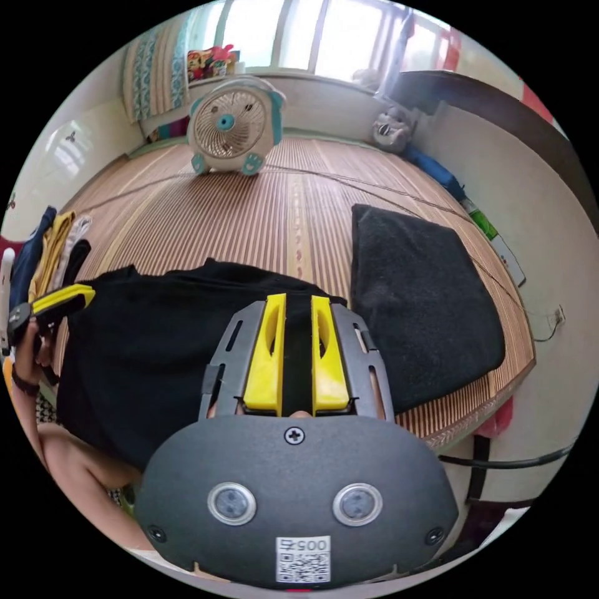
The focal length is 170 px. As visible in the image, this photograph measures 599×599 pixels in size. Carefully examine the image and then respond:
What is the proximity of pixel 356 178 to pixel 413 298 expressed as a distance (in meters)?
0.514

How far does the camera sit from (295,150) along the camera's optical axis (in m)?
0.637

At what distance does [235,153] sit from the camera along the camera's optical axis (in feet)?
1.257

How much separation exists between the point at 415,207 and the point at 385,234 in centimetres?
37.3

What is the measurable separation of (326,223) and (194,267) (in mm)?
279

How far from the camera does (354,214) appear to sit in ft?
1.001

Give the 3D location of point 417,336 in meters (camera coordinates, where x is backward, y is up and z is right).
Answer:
(-0.208, -0.047, 0.161)

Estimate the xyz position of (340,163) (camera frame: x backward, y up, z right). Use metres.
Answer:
(-0.588, 0.582, 0.166)

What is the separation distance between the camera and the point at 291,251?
0.307m

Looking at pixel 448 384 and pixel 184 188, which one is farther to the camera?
pixel 184 188

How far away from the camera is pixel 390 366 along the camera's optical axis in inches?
7.25

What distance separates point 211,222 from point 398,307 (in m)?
0.390

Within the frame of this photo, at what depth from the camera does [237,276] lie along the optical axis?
0.242 meters

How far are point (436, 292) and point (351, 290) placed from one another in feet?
0.534

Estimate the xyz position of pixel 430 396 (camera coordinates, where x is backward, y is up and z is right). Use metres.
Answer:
(-0.171, -0.122, 0.169)

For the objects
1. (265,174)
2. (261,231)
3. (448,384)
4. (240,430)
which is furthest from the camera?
(265,174)

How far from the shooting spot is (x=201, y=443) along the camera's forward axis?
1.51 inches

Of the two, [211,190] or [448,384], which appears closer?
[448,384]

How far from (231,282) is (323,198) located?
0.336 meters

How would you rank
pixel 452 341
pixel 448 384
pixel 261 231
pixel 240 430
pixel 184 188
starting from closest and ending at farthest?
pixel 240 430 → pixel 448 384 → pixel 452 341 → pixel 261 231 → pixel 184 188

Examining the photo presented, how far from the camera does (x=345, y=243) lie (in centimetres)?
33.1

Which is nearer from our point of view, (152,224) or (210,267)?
(210,267)

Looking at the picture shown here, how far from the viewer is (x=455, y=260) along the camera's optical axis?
292 millimetres
